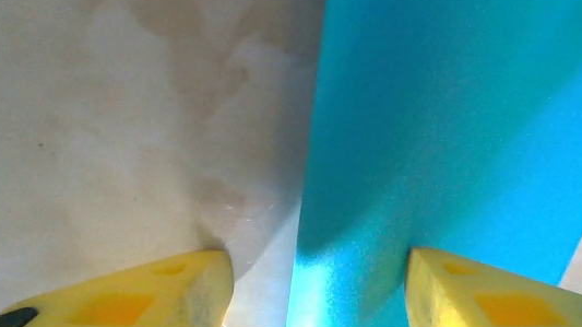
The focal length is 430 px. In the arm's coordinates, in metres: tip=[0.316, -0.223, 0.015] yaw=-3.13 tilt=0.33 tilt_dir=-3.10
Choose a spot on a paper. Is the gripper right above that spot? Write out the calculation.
Paper: pixel (482, 62)
Spot straight below the gripper: (313, 266)
Gap right in the picture: about 0.034 m
Gap up in the picture: about 0.044 m
Picture right, in the arm's axes = (cos(yaw), sin(yaw)) = (cos(-3.13), sin(-3.13)) = (-1.000, -0.012)
Picture up, in the arm's axes = (-sin(yaw), cos(yaw)) = (0.012, -1.000)
Move = gap right * picture right + gap up * picture up = 0.034 * (-1.000, -0.012) + 0.044 * (0.012, -1.000) = (-0.033, -0.044) m
New position = tip + move = (0.316, -0.223) + (-0.033, -0.044) = (0.283, -0.267) m
Distance to move = sqrt((-0.033)^2 + (-0.044)^2) = 0.055 m
Lined up (within 0.02 m)? 0.055 >= 0.02, so no
